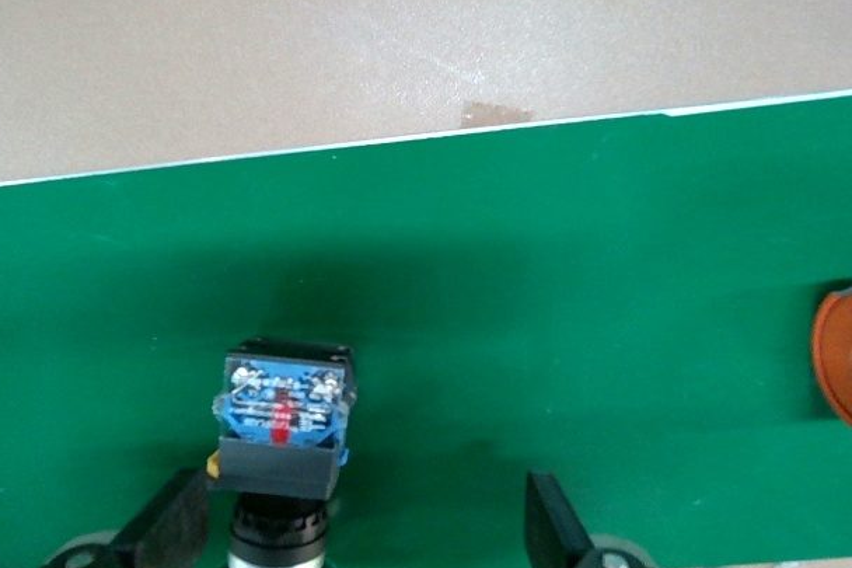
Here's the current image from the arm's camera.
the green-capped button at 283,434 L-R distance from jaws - Left by 0.8 in
